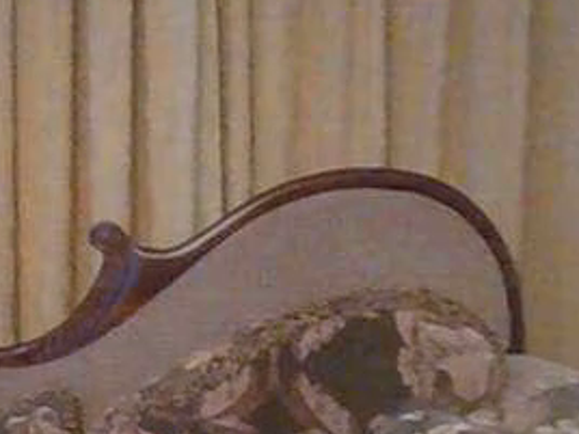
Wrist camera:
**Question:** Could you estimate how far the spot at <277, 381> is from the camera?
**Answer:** About 4.6 ft

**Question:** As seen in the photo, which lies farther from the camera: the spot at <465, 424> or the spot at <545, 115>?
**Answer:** The spot at <545, 115>

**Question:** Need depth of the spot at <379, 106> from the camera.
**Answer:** About 7.3 ft

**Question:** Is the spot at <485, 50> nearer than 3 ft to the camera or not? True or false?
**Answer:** False

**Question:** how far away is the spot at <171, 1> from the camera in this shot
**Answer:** About 7.0 ft

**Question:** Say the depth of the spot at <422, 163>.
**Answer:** About 7.4 ft

